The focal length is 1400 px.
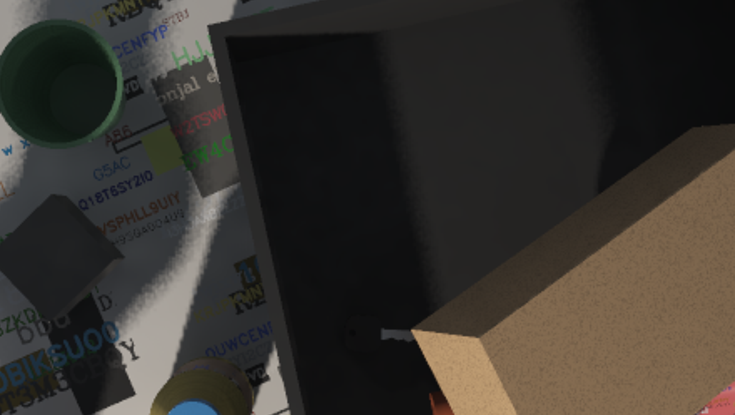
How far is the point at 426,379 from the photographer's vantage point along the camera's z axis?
81.6cm

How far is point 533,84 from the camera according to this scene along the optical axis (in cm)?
82.1

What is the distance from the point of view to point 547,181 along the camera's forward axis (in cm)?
82.1

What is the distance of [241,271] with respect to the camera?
32.10 inches

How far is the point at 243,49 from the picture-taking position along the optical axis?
76.0 centimetres

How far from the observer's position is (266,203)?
0.813 meters

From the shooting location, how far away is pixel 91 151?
0.812 meters

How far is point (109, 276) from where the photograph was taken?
81.2cm
